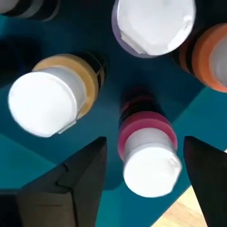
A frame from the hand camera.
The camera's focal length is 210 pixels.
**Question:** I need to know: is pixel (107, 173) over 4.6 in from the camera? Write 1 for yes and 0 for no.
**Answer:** 1

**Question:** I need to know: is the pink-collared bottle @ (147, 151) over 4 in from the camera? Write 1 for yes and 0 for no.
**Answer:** 0

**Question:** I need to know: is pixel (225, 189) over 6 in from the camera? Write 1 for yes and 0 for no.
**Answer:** 0

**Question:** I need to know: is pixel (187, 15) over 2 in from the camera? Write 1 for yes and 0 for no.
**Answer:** 1

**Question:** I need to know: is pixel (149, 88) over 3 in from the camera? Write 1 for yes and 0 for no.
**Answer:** 1

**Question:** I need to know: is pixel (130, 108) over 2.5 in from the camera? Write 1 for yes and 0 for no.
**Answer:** 1

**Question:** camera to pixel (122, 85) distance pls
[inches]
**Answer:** 7.1

